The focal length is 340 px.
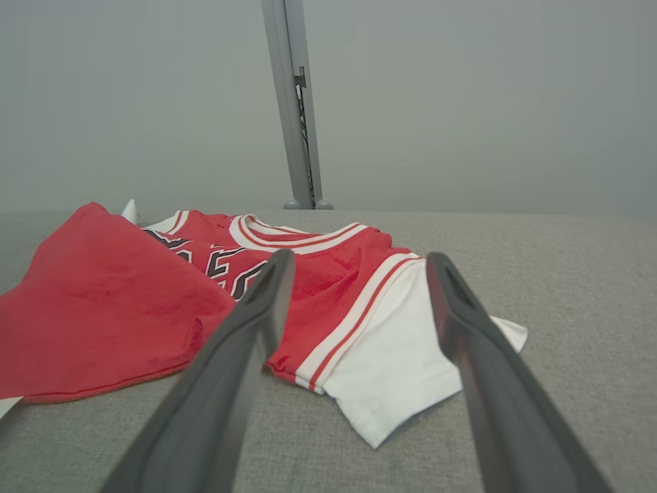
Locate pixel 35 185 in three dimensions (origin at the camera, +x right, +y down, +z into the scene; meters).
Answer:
(-0.692, -0.146, 0.844)

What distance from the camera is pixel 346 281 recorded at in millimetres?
258

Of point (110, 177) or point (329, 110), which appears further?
point (110, 177)

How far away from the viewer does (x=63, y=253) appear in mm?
309

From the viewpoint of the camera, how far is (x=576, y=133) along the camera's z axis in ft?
1.779

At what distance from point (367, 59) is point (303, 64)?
114 mm

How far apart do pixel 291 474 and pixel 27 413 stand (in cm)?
17.1

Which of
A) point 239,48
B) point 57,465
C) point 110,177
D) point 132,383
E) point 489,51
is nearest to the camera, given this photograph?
point 57,465

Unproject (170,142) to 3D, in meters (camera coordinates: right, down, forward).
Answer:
(-0.322, -0.213, 0.717)

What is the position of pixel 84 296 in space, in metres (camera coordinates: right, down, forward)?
(-0.182, 0.038, 0.267)

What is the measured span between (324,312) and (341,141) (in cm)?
47.7

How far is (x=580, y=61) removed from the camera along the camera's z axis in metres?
0.487

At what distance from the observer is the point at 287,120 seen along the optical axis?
0.651 meters

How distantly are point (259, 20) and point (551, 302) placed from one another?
60.3 cm

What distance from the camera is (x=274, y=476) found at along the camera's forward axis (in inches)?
6.65

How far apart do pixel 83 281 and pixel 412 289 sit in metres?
0.255

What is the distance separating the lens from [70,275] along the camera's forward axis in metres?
0.283

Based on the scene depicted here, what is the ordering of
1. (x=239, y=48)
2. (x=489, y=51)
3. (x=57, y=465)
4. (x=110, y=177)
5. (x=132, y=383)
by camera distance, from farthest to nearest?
(x=110, y=177) > (x=239, y=48) > (x=489, y=51) > (x=132, y=383) > (x=57, y=465)

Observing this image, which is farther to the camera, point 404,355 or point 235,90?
point 235,90

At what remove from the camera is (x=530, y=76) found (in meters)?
0.516

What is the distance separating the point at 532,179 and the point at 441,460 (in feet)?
1.964

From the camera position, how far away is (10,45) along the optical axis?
667mm

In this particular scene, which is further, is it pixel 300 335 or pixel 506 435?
pixel 300 335
